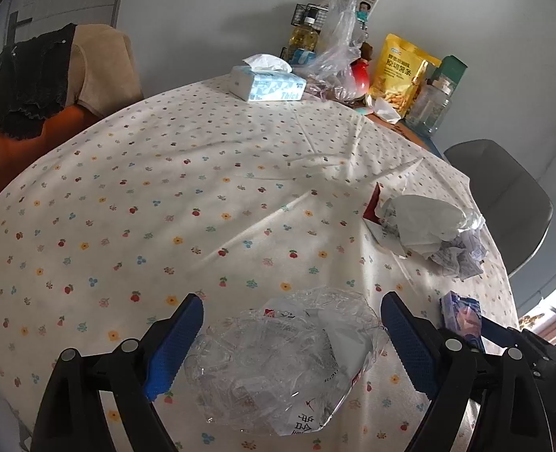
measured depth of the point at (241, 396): 9.1 centimetres
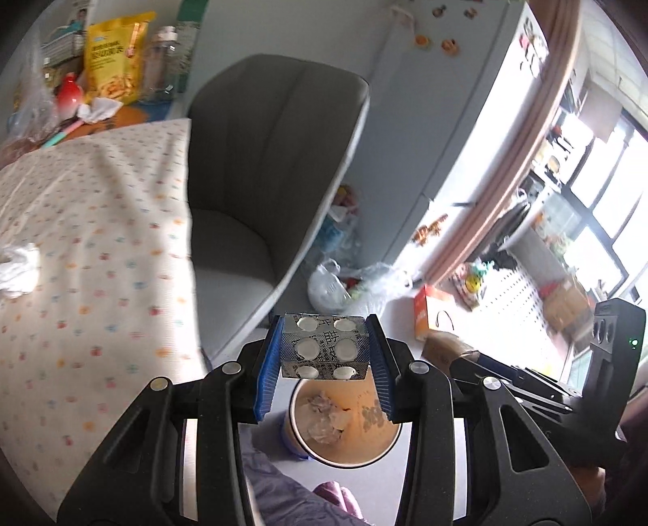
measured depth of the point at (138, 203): 19.8 centimetres
